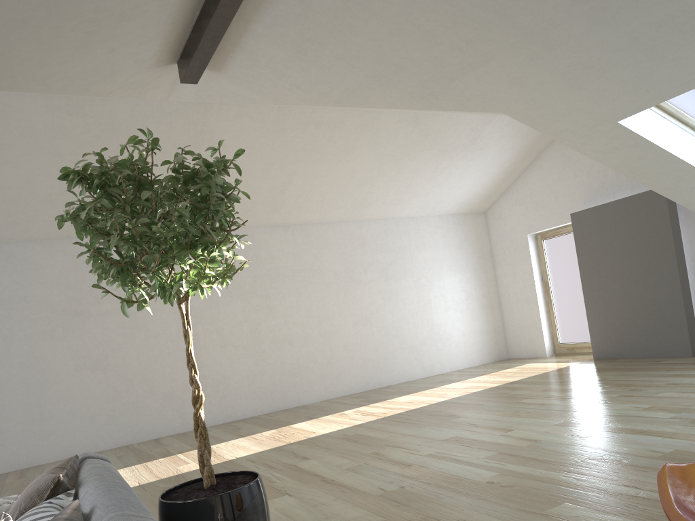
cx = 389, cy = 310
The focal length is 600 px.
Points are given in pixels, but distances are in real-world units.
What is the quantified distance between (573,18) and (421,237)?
21.3ft

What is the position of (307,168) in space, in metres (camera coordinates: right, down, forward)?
(-1.11, -1.91, 8.11)

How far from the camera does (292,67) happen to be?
17.2 feet

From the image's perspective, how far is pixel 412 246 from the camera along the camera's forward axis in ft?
34.1

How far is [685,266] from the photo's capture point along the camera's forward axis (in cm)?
785

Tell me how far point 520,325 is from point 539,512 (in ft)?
26.0

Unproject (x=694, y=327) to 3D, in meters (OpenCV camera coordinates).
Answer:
(3.97, 0.23, 7.84)

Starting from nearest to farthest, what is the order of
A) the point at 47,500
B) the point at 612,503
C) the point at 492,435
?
the point at 47,500 < the point at 612,503 < the point at 492,435

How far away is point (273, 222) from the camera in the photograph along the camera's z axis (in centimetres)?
909

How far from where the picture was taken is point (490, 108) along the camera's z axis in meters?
5.34

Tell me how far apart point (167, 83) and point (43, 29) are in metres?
2.06

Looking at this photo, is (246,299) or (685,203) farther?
(246,299)

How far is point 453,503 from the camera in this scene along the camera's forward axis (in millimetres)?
3495

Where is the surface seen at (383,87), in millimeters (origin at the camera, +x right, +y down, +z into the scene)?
(-47, -1960, 5301)

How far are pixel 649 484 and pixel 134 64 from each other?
4876 millimetres

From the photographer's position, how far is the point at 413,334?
10.2m

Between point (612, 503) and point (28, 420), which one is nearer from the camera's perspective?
point (612, 503)

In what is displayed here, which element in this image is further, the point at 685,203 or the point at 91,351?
the point at 91,351

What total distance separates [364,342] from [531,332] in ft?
10.0

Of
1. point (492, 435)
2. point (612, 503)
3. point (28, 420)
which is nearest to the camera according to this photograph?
point (612, 503)

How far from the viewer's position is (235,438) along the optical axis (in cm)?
704

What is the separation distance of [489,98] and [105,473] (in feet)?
13.8

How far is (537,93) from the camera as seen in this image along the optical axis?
16.4 ft
